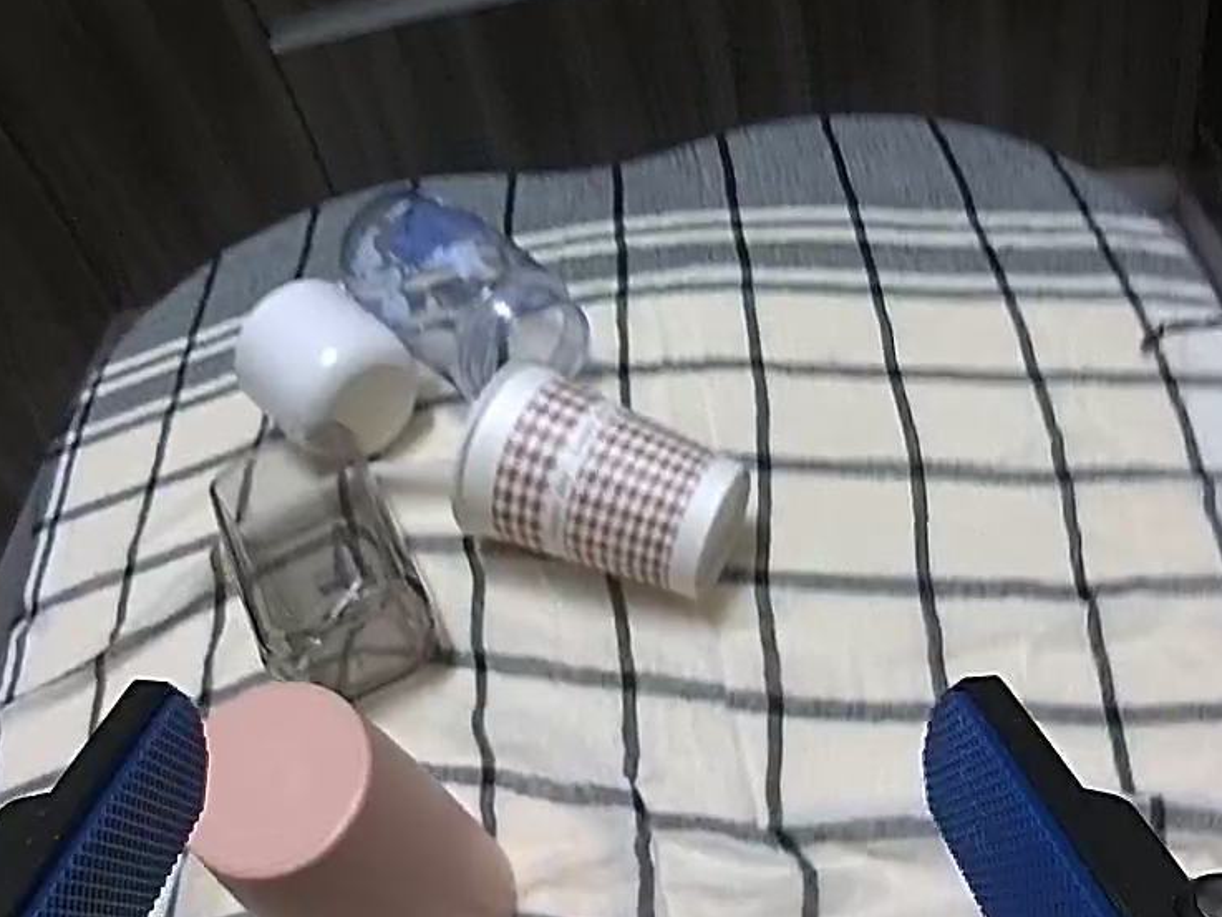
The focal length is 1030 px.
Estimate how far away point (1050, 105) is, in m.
1.005
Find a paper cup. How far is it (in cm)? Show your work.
Position in the image: (562, 468)
Endpoints: (580, 563), (624, 408)
Size in the image = √((624 - 580)² + (563 - 408)²) = 161 px
True size ≈ 5.8 cm
Distance = focal length × true size / size in the image = 1030 × 5.8 / 161 = 37.1 cm
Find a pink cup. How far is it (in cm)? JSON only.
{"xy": [322, 828], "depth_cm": 23.0}
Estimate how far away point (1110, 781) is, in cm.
28.6
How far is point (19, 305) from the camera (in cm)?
113.9
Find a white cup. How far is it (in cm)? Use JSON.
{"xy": [332, 378], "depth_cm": 42.6}
